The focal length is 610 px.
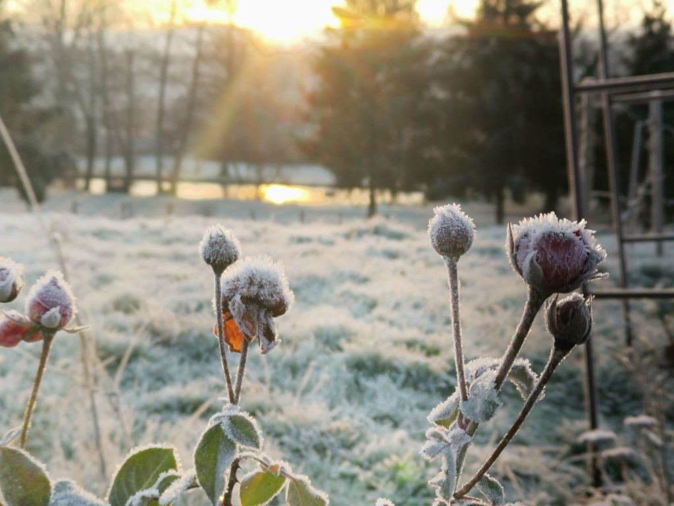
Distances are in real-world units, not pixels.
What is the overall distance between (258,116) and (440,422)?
1859cm

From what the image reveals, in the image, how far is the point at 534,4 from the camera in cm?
1092

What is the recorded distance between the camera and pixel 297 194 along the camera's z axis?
18438 mm

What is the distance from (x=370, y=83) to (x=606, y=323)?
939 centimetres

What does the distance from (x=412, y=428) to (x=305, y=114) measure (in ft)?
39.1

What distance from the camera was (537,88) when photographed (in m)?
10.9

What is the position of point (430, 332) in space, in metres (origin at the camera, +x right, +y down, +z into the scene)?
(0.41, 0.35, 2.71)

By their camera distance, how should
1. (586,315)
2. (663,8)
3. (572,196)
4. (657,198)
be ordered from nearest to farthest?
(586,315) → (572,196) → (657,198) → (663,8)

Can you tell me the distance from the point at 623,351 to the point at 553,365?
2113 mm

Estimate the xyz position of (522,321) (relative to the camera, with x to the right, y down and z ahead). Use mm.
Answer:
(77, 28, 257)

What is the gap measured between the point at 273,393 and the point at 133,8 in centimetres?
1216

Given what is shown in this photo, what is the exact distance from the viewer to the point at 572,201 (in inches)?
56.6

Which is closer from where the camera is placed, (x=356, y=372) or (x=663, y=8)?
(x=356, y=372)

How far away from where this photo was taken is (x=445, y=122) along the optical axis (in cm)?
1156

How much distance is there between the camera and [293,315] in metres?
2.92

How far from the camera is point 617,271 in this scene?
4.88 meters

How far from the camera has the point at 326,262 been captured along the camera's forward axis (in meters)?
3.84

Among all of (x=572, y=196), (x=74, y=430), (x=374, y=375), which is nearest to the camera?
(x=572, y=196)

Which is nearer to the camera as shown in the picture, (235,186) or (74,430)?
(74,430)

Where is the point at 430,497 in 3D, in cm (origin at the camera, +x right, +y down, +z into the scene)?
(24, 62, 157)

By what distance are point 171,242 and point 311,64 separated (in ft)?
26.2

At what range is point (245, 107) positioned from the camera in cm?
1792

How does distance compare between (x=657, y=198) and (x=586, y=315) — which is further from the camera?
(x=657, y=198)
